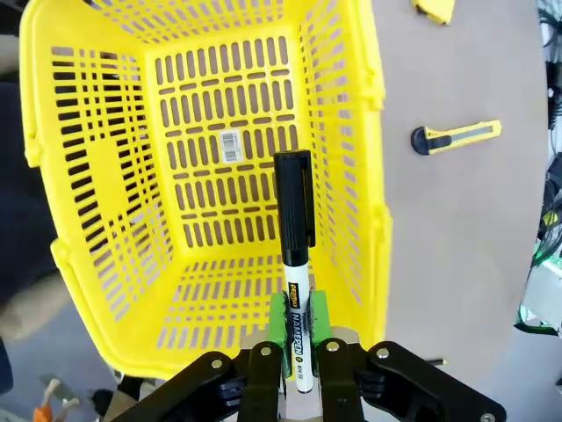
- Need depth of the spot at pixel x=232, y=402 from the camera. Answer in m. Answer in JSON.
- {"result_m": 0.095}
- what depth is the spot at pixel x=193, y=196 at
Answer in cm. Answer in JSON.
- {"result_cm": 39.1}
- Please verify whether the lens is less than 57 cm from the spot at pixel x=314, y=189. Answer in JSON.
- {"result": true}
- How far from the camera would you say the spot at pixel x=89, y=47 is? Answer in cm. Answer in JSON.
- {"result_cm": 23.3}
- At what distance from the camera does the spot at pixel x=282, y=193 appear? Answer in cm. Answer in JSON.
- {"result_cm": 12.7}
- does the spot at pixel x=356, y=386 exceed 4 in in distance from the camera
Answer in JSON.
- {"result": false}
